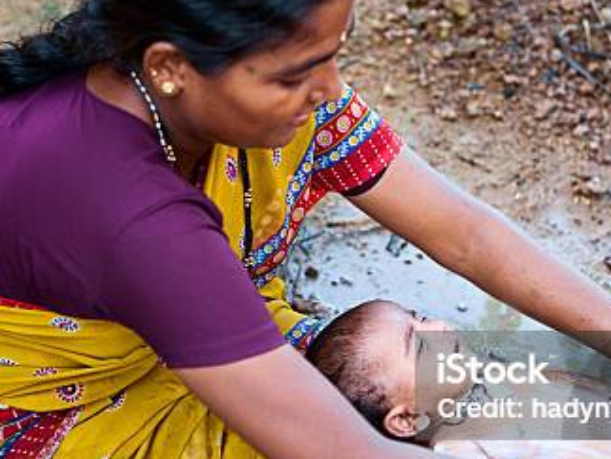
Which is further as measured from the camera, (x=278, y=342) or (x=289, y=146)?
(x=289, y=146)

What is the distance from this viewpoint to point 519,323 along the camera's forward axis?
10.1 ft

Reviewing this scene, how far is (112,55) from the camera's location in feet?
6.08

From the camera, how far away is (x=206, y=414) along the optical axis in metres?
2.19

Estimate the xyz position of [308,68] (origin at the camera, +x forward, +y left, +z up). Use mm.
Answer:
(1776, -4, 216)

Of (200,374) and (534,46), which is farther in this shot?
(534,46)

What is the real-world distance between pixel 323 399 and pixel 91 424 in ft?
1.67

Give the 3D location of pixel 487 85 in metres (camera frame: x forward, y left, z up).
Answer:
(3.67, -0.51, 0.40)

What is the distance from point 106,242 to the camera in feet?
5.73

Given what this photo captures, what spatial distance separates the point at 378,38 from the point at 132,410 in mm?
1963

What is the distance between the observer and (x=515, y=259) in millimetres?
2390

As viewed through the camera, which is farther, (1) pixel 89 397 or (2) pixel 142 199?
(1) pixel 89 397

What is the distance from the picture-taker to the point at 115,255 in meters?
1.74

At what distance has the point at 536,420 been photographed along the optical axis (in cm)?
254

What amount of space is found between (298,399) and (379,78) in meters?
2.11

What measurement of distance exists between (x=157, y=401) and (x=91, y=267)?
18.1 inches

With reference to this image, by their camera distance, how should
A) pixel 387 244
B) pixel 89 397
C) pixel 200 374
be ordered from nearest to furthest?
pixel 200 374 < pixel 89 397 < pixel 387 244

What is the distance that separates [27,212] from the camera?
180 cm

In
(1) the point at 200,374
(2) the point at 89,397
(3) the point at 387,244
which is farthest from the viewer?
(3) the point at 387,244

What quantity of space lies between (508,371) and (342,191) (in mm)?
675

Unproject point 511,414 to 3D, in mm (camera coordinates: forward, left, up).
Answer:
(2540, -401, -359)

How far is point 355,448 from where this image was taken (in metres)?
1.77

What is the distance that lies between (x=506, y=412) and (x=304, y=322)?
45cm
